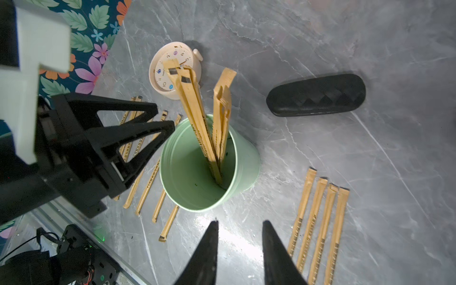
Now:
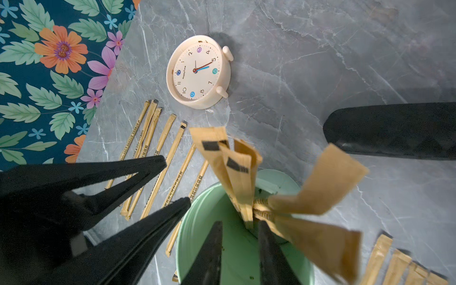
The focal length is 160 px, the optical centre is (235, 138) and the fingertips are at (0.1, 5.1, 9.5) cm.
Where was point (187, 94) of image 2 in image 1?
[167, 87]
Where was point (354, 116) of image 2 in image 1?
[283, 89]
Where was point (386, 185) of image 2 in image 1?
[310, 135]
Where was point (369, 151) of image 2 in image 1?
[293, 110]
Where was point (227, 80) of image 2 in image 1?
[198, 75]
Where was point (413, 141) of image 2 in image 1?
[316, 99]
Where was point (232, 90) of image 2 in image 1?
[203, 82]
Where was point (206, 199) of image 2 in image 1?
[180, 140]
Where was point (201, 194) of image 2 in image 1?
[177, 130]
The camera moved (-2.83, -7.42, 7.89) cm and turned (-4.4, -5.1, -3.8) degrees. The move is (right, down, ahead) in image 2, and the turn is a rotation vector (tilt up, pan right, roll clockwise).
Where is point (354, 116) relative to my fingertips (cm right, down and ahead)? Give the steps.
Same point in image 1: (283, 89)
Lens distortion: small
Without the rotation = (283, 89) rotated by (4.4, 5.1, 3.8) degrees = (304, 77)
Shift in x = 304 - 354 = -50 px
Pixels from centre = 304 - 235 = 69 px
Depth = (focal length * move right - pixels from centre * move ahead) / shift = (160 * (-2.83) - 69 * 7.89) / (-50) = (-452.8 - 544.41) / (-50) = -997.21 / (-50) = 19.9 cm
Right of the camera = (x - centre x) * depth / focal length = (354 - 235) * 19.9 / 160 = 14.8 cm
Down from the camera = (y - centre y) * depth / focal length = (116 - 138) * 19.9 / 160 = -2.7 cm
From the fingertips = (right, down, depth) - fingertips = (14.8, -2.7, 19.9) - (0.1, 5.1, 9.5) = (14.7, -7.8, 10.4) cm
If I closed now, would that point be between the fingertips? no
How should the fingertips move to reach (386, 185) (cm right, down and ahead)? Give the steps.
Same point in image 1: (310, 135)
Lens distortion: small
Without the rotation = (310, 135) rotated by (4.4, 5.1, 3.8) degrees = (329, 128)
Shift in x = 329 - 386 = -57 px
Pixels from centre = 329 - 235 = 94 px
Depth = (focal length * move right - pixels from centre * move ahead) / shift = (160 * (-2.83) - 94 * 7.89) / (-57) = (-452.8 - 741.66) / (-57) = -1194.46 / (-57) = 21.0 cm
Right of the camera ~ 19.8 cm
Down from the camera ~ 5.8 cm
From the fingertips = (right, down, depth) - fingertips = (19.8, 5.8, 21.0) - (0.1, 5.1, 9.5) = (19.7, 0.7, 11.5) cm
If I closed now, would that point be between the fingertips? no
